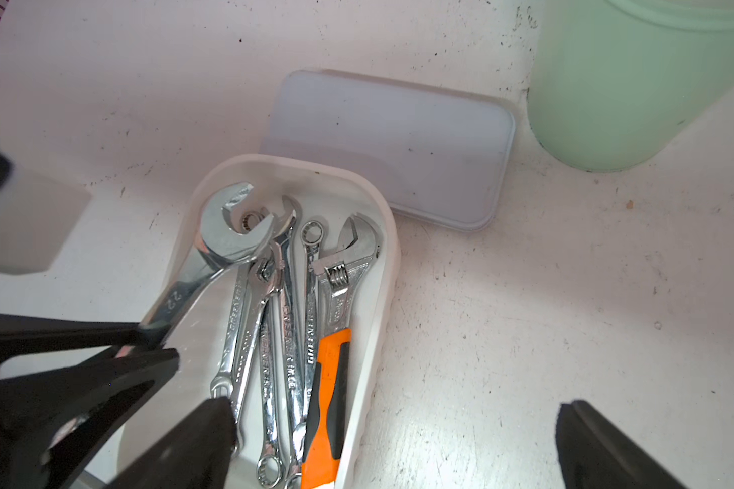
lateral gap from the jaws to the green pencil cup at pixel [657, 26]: right: 4 inches
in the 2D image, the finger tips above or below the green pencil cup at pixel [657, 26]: below
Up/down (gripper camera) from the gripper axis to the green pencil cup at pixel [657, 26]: up
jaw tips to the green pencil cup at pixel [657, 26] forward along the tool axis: 3 inches
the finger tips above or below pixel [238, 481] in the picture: above
